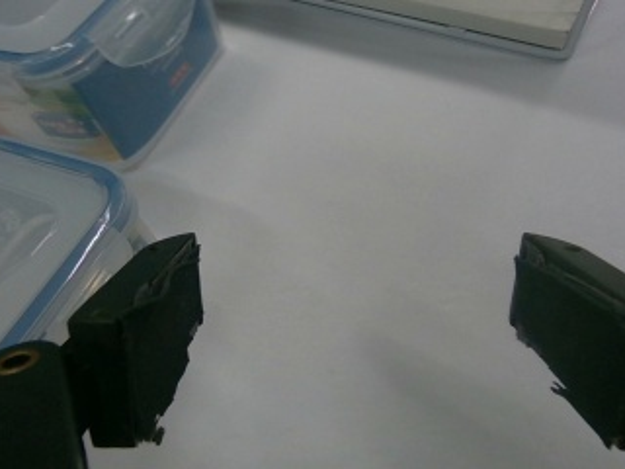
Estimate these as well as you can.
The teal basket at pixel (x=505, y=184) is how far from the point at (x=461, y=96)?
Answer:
I don't see a teal basket.
please estimate depth for the point at (x=299, y=333)
Answer:
15.9 cm
Is the point at (x=590, y=247) farther from the camera than the point at (x=471, y=79)?
Answer:
no
How distant is the point at (x=458, y=73) from the large box at pixel (x=73, y=67)?
Answer:
18.3 cm
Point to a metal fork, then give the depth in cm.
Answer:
I can't answer that: there isn't a metal fork in the photo.
